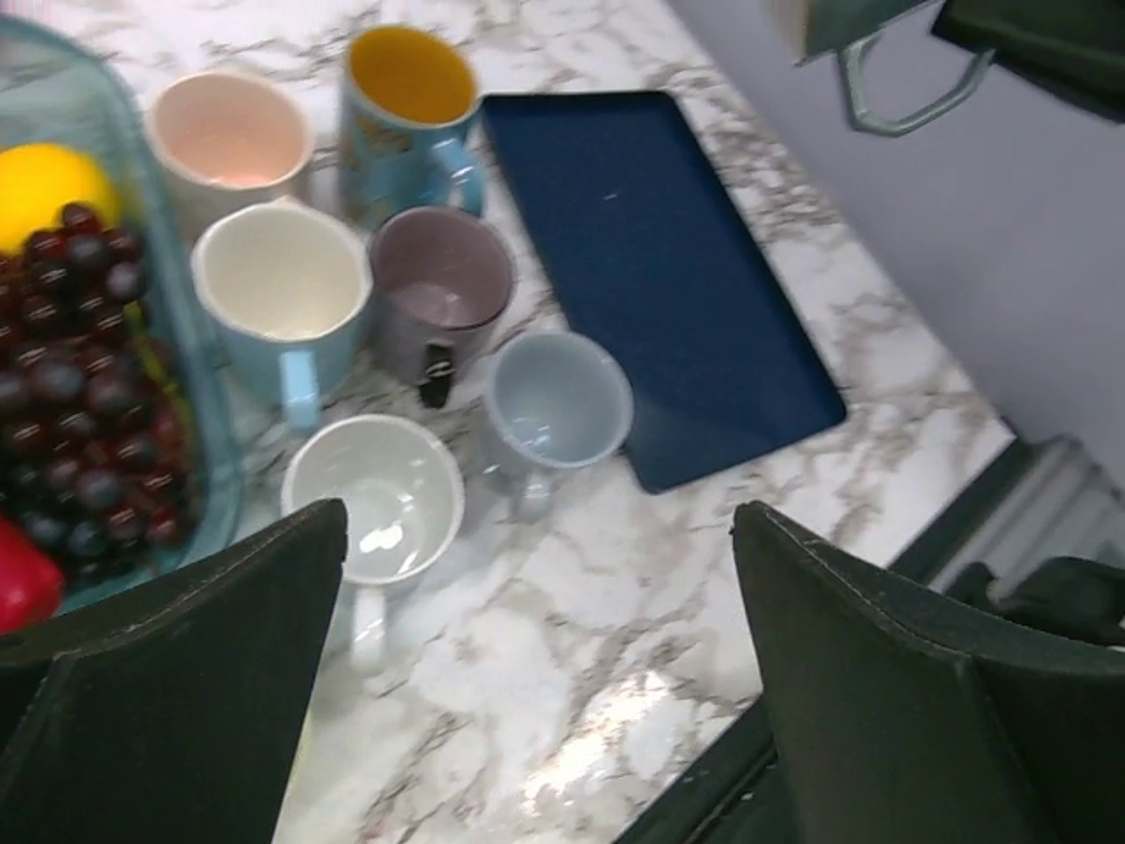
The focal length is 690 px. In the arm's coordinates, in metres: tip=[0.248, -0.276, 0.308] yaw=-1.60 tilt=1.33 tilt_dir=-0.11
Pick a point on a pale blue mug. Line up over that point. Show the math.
Pale blue mug: pixel (283, 273)
Going straight down, the gripper lands at: (391, 668)
Error right in the image ~ -0.089 m
Error up in the image ~ 0.189 m
Image right, in the arm's axes = (cos(yaw), sin(yaw)) = (cos(-1.60), sin(-1.60)) = (-0.029, -1.000)
Image up, in the arm's axes = (-sin(yaw), cos(yaw)) = (1.000, -0.029)
Move = error right * image right + error up * image up = -0.089 * (-0.029, -1.000) + 0.189 * (1.000, -0.029) = (0.192, 0.084) m
New position = tip + move = (0.248, -0.276) + (0.192, 0.084) = (0.440, -0.192) m
Distance to move = sqrt(0.192**2 + 0.084**2) = 0.210 m
Lined up to begin with (within 0.02 m)? 0.210 >= 0.02, so no
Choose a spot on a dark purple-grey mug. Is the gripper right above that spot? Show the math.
Dark purple-grey mug: pixel (443, 276)
Going straight down, the gripper lands at: (391, 668)
Error right in the image ~ 0.003 m
Error up in the image ~ 0.250 m
Image right, in the arm's axes = (cos(yaw), sin(yaw)) = (cos(-1.60), sin(-1.60)) = (-0.029, -1.000)
Image up, in the arm's axes = (-sin(yaw), cos(yaw)) = (1.000, -0.029)
Move = error right * image right + error up * image up = 0.003 * (-0.029, -1.000) + 0.250 * (1.000, -0.029) = (0.250, -0.010) m
New position = tip + move = (0.248, -0.276) + (0.250, -0.010) = (0.498, -0.286) m
Distance to move = sqrt(0.250**2 + (-0.010)**2) = 0.250 m
Lined up (within 0.02 m)? 0.250 >= 0.02, so no
